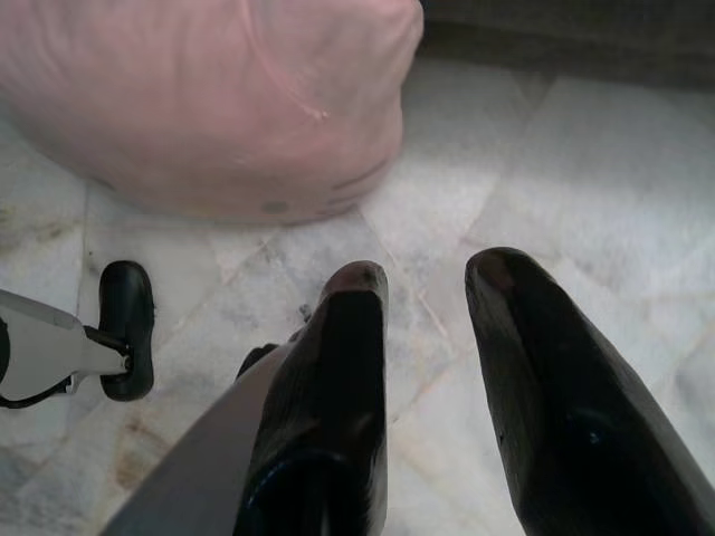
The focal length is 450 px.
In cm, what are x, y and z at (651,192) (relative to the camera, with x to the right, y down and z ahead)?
(42.5, -9.7, 64.4)

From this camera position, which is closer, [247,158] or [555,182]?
[247,158]

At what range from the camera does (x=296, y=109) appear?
354mm

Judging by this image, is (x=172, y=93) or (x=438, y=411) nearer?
(x=172, y=93)

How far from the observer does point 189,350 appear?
63.6 centimetres

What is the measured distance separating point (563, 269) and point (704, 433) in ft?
1.08

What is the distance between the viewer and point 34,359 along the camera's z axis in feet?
1.29

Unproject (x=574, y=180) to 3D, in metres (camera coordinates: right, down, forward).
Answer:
(0.308, -0.113, 0.634)

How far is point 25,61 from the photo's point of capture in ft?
1.07

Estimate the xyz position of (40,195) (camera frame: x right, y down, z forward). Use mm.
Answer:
(-430, -87, 610)

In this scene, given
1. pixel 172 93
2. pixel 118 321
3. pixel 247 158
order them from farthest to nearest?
pixel 118 321 → pixel 247 158 → pixel 172 93

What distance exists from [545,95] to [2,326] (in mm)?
672

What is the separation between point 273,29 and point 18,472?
0.69 metres

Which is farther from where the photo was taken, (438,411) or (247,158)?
(438,411)

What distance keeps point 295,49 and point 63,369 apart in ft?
1.21

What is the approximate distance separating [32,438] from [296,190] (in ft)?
1.72

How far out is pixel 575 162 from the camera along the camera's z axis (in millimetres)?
633

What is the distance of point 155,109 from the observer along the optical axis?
1.139 feet

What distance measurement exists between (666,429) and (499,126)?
62.0cm

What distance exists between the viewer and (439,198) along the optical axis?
0.63 m

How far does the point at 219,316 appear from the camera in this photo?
0.64 metres

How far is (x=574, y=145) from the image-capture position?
2.074ft

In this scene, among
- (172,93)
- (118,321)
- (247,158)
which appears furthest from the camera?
(118,321)
